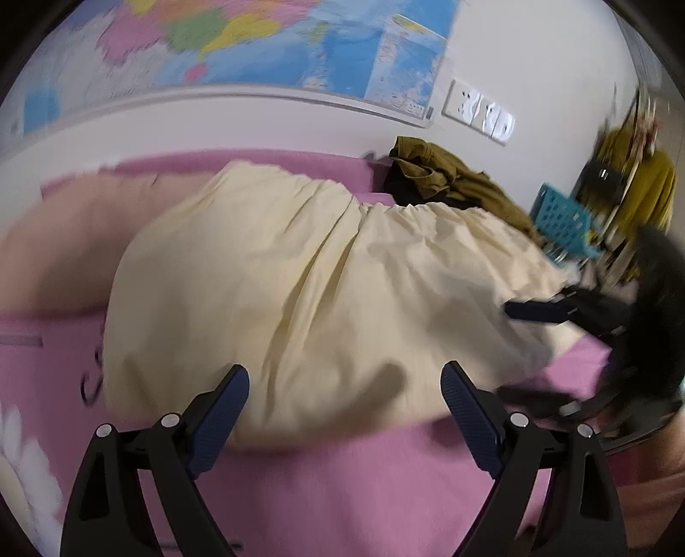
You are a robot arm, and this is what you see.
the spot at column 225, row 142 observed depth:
33 centimeters
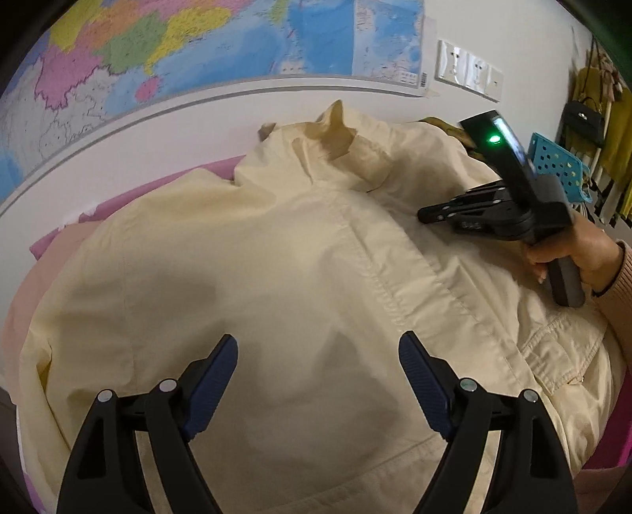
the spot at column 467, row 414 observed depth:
5 centimeters
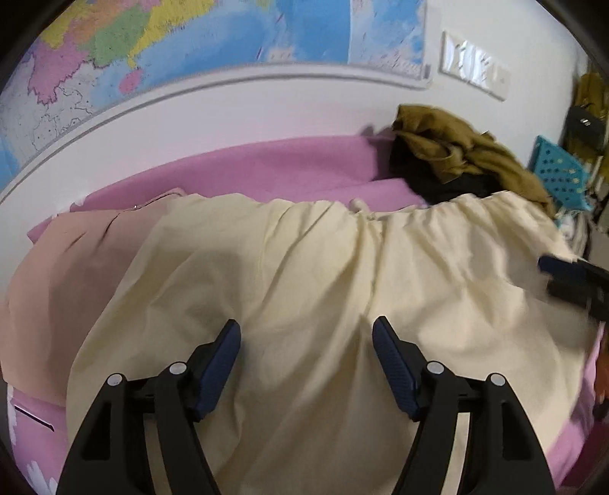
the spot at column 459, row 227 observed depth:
17 centimeters
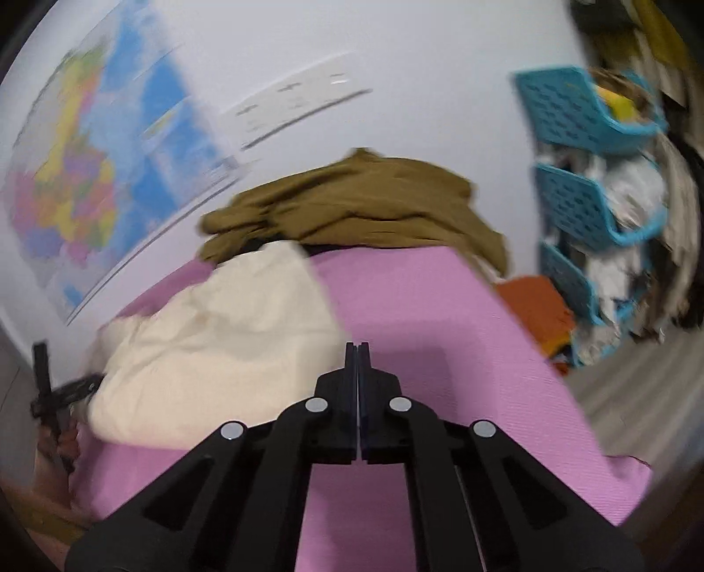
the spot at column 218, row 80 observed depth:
35 centimeters
